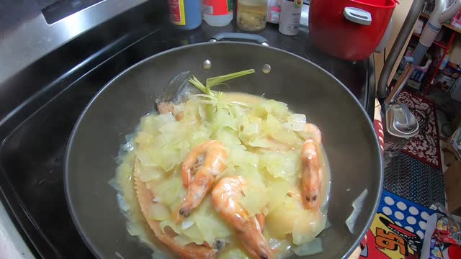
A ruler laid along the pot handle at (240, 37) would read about 3.1 inches.
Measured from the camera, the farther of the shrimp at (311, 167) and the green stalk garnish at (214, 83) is the green stalk garnish.
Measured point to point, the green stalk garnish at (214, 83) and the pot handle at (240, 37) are 2.9 inches apart.
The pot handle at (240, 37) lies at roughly 19.9 inches from the camera.
